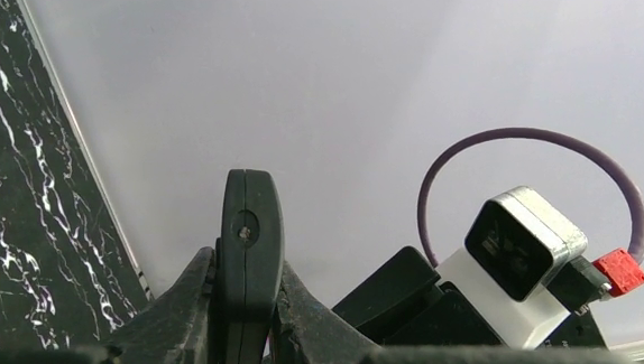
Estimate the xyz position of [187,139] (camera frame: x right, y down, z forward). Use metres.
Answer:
(-0.218, -0.069, 0.767)

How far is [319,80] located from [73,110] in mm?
398

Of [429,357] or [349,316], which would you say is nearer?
[429,357]

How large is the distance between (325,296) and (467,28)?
473mm

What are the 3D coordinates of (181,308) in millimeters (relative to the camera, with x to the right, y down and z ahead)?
(-28, 25, 93)

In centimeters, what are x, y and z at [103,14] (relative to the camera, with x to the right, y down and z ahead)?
(-33.6, -26.0, 71.6)

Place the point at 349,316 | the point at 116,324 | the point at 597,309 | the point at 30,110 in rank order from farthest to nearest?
the point at 597,309
the point at 116,324
the point at 30,110
the point at 349,316

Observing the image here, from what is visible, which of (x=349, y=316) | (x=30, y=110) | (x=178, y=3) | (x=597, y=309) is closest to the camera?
(x=349, y=316)

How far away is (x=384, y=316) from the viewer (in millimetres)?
243

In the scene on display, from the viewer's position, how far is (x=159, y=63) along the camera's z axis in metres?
0.736

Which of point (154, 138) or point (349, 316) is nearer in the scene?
point (349, 316)

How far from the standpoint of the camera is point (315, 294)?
841mm

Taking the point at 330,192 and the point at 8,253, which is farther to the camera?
the point at 330,192

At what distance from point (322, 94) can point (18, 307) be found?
1.647ft

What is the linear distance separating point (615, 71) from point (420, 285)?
64.5 centimetres

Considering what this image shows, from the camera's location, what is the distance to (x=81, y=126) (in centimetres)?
75.2

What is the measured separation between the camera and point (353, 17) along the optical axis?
72.1 cm

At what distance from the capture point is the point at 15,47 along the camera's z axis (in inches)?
23.76

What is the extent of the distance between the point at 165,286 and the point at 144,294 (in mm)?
76

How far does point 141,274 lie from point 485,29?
25.85 inches

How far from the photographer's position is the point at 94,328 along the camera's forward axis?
591mm

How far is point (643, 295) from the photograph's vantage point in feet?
2.769

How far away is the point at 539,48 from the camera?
733 mm
